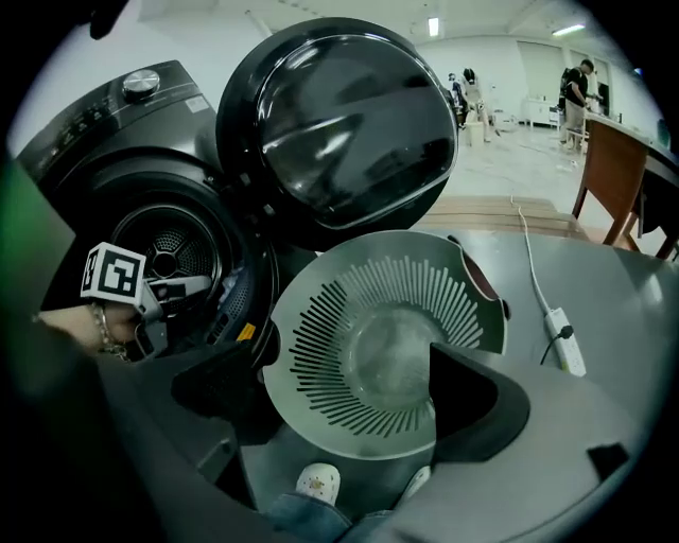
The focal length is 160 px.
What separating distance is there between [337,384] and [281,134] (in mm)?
492

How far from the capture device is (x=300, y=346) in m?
0.312

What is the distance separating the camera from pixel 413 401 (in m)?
0.287

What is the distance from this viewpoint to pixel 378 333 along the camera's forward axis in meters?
0.442

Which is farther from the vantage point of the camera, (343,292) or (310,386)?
(343,292)

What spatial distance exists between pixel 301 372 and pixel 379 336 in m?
0.251

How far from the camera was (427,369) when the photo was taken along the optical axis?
322 mm

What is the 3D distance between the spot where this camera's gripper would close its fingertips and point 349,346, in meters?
0.385

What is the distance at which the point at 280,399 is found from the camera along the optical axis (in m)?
0.181

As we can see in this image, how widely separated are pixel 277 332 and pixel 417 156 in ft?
1.388

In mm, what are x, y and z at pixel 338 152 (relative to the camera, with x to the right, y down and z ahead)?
(0, -179, 214)

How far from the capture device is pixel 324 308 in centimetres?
37.8

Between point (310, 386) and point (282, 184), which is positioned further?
point (310, 386)

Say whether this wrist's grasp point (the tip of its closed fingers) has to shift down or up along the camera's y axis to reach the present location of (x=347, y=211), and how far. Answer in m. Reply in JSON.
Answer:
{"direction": "up", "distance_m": 0.146}

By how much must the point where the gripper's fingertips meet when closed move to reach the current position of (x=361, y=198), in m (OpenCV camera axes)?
(0.044, -0.168, 0.143)

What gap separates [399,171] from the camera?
0.799 feet

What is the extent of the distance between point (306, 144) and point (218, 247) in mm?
255

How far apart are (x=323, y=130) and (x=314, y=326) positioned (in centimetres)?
37.8

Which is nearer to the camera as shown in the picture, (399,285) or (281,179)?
(281,179)

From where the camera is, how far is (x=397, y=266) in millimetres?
334

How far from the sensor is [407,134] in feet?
0.701

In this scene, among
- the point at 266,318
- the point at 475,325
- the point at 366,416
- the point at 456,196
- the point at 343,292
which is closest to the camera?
the point at 475,325

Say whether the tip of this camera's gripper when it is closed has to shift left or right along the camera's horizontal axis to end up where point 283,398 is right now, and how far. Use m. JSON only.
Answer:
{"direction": "left", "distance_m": 0.073}

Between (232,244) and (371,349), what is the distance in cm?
43.9

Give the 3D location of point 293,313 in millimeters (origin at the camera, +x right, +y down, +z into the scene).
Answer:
(-94, 94, 318)

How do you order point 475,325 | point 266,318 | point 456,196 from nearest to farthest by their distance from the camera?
point 475,325 → point 266,318 → point 456,196

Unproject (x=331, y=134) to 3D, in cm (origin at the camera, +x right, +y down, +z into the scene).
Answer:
(-1.1, -20.0, 19.6)
